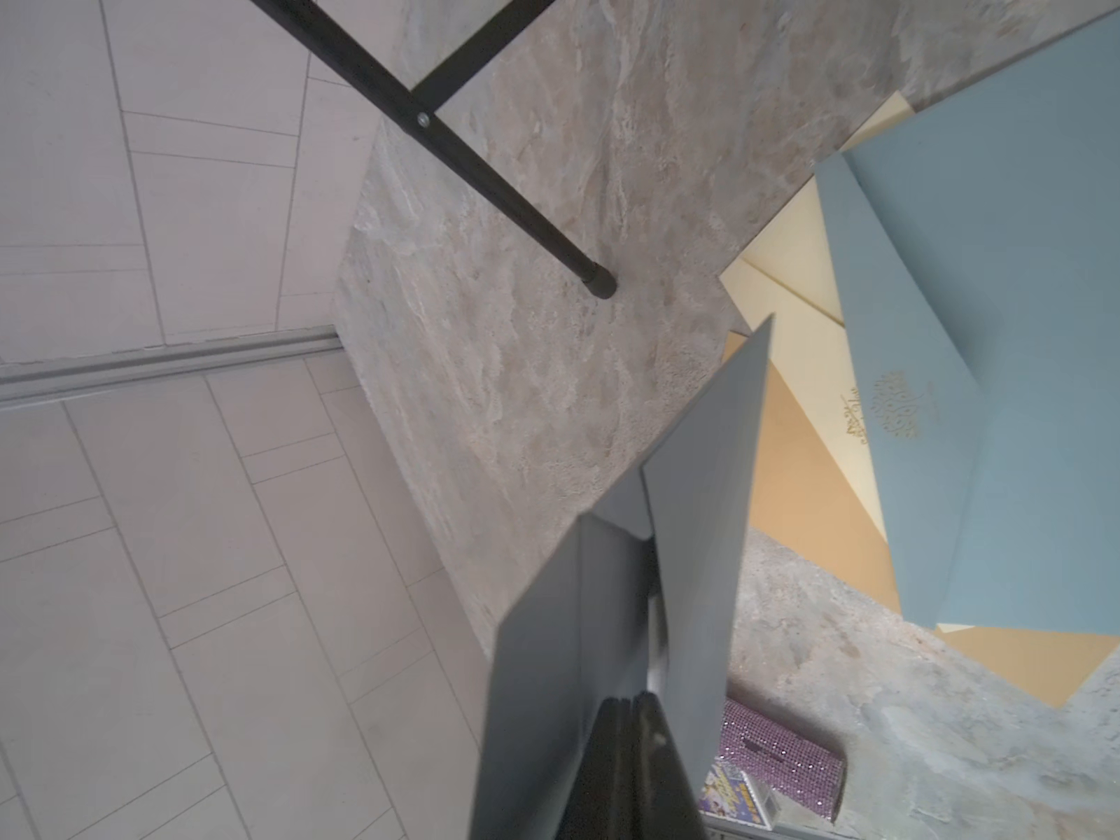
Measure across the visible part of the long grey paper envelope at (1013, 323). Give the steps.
Real size ~ 22.8 cm
Edges: (987, 78), (1047, 629)
Apparent size = sqrt((1047 - 987)**2 + (629 - 78)**2) = 554 px
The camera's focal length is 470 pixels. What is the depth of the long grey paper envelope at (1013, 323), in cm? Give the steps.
Distance = focal length * real size / apparent size = 470 * 22.8 / 554 = 19.3 cm
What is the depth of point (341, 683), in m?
0.64
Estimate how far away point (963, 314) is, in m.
0.21
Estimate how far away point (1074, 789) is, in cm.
23.9
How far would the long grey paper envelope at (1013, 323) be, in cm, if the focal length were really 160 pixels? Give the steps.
Distance = focal length * real size / apparent size = 160 * 22.8 / 554 = 6.6 cm
